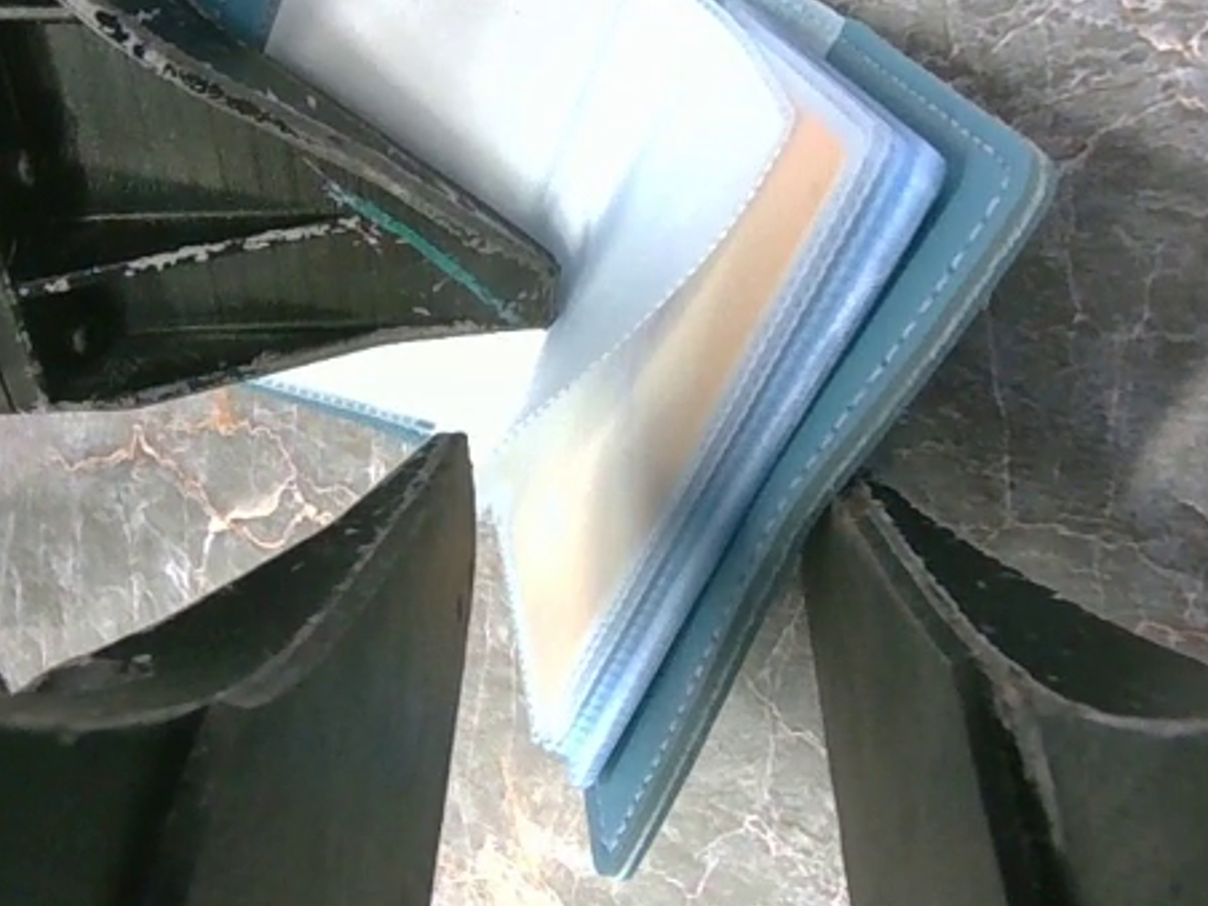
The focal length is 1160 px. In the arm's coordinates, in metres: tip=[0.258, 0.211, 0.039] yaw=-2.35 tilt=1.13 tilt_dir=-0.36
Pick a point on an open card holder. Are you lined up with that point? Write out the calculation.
Open card holder: pixel (942, 247)
Where the gripper would land if lowered straight down: (636, 454)
Error right in the picture ≈ 0.045 m
Error up in the picture ≈ 0.022 m
Picture right, in the arm's axes = (cos(yaw), sin(yaw)) = (cos(-2.35), sin(-2.35)) = (-0.703, -0.711)
Picture up, in the arm's axes = (-sin(yaw), cos(yaw)) = (0.711, -0.703)
Move = error right × picture right + error up × picture up = 0.045 × (-0.703, -0.711) + 0.022 × (0.711, -0.703) = (-0.016, -0.047) m
Target = tip + move = (0.258, 0.211) + (-0.016, -0.047) = (0.242, 0.164) m
Distance to move = √((-0.016)² + (-0.047)²) = 0.050 m
Lined up (within 0.02 m)? 0.050 ≥ 0.02, so no
